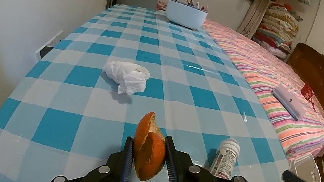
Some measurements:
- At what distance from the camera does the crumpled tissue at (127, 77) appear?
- ~0.21 meters
